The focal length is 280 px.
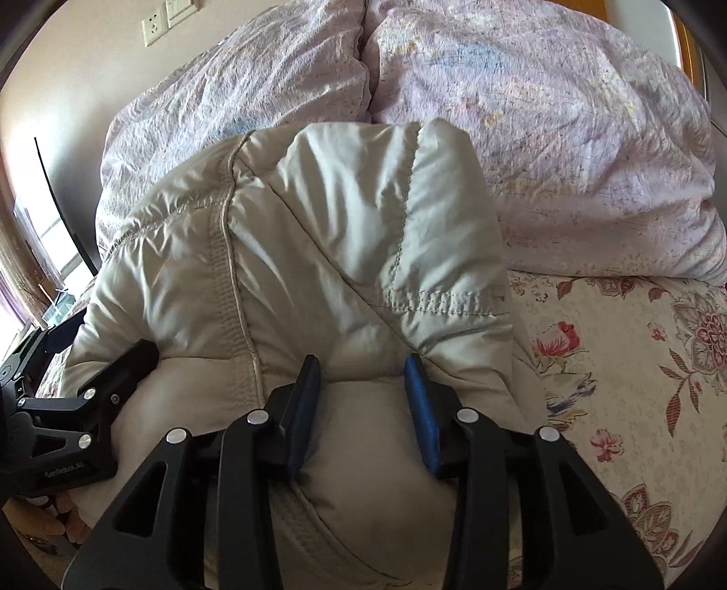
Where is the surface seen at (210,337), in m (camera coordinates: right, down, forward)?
(-0.071, 0.020, 0.115)

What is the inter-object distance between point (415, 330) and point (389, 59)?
0.276 meters

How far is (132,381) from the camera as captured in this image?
0.311ft

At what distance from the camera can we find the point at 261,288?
122 millimetres

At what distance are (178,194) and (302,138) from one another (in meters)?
0.083

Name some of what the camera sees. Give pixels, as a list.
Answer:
- window (47,253)

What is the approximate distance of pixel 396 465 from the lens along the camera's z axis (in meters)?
0.076

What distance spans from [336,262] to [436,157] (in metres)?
0.067

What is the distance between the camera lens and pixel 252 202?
0.130 m

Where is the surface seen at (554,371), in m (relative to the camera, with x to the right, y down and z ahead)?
(0.135, 0.054, 0.158)

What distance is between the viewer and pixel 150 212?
0.134 metres

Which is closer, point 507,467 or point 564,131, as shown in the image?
point 507,467

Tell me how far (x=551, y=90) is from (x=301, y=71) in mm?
247

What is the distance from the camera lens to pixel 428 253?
113 millimetres

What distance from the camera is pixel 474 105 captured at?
0.200 meters

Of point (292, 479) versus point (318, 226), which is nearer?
point (292, 479)

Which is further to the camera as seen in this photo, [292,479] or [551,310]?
[551,310]

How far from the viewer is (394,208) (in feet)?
0.386
